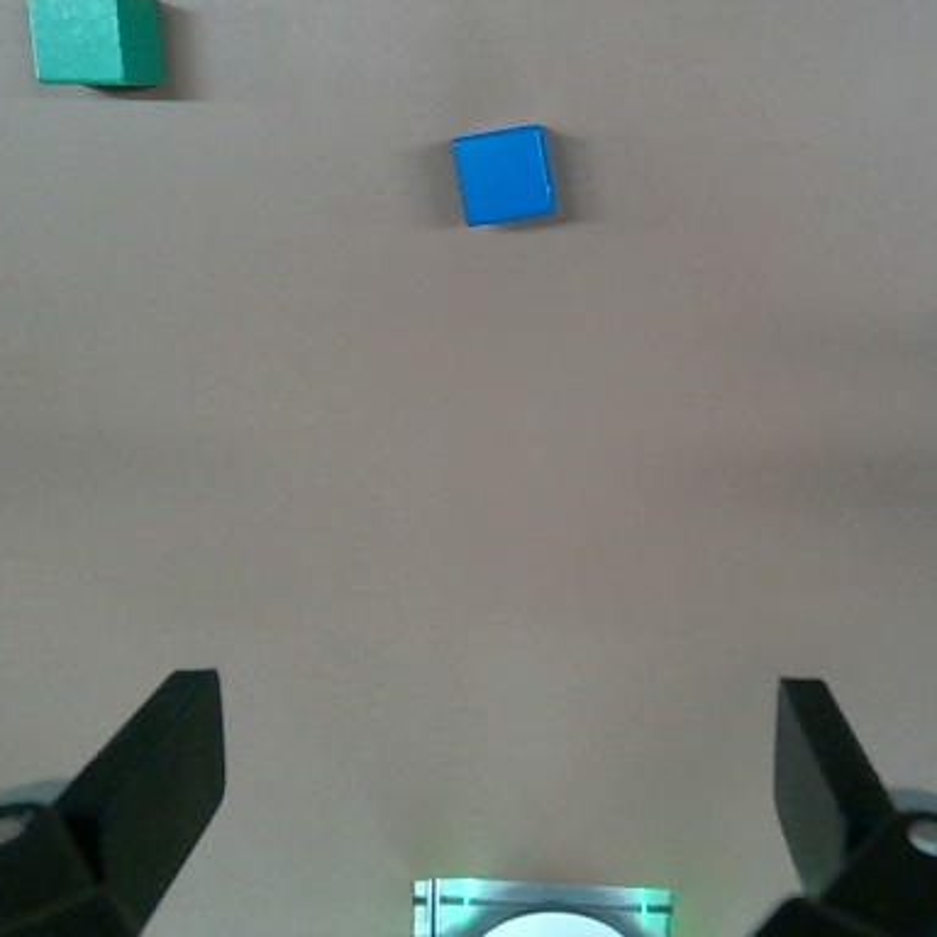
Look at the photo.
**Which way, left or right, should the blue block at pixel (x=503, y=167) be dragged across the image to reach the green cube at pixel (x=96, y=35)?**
left

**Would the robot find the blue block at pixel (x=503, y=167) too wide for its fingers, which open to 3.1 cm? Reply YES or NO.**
YES

